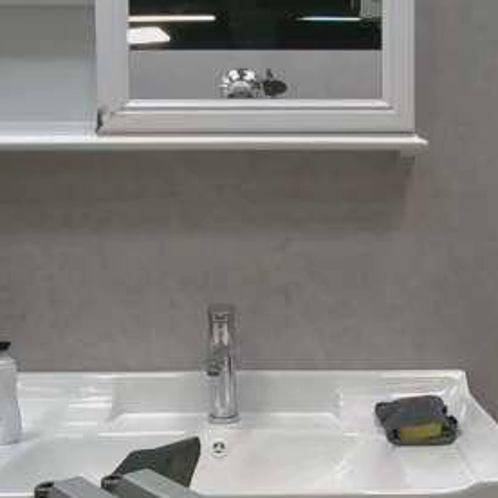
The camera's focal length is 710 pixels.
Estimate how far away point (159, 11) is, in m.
1.078
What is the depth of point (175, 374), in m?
1.197
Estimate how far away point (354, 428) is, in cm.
112.4
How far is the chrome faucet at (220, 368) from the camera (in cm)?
116.5
